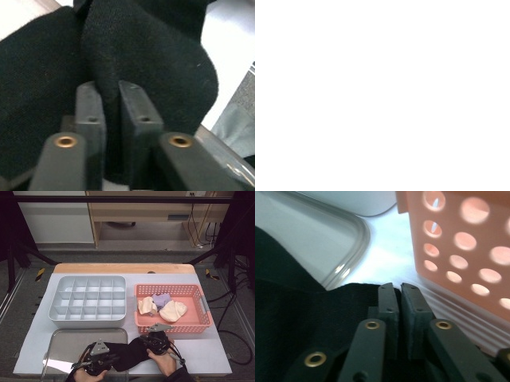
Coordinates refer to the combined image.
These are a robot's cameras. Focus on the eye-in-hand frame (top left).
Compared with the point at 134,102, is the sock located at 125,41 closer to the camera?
No.
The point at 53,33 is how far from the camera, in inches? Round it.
5
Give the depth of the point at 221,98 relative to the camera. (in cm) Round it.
16
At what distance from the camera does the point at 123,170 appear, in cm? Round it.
9
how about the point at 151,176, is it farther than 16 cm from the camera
No.
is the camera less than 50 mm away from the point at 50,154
No.
